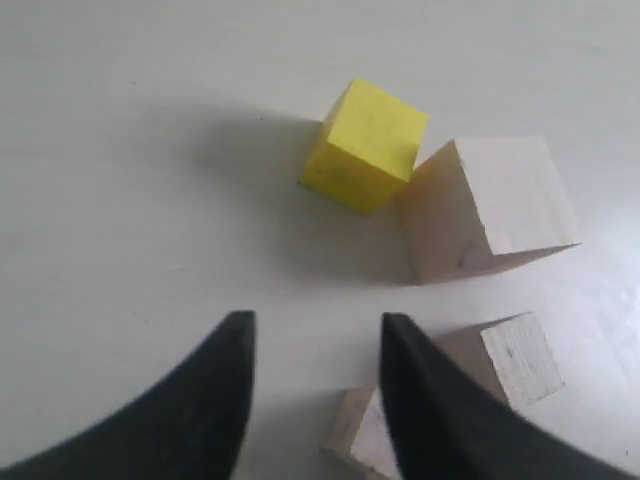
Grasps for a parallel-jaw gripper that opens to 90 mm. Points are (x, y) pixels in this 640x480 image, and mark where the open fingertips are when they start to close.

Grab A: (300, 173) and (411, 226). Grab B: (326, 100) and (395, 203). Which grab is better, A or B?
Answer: B

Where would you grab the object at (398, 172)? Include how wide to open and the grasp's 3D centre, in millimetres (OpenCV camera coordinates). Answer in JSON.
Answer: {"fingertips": [[333, 98], [387, 206]], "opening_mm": 90, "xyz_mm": [29, -48, 351]}

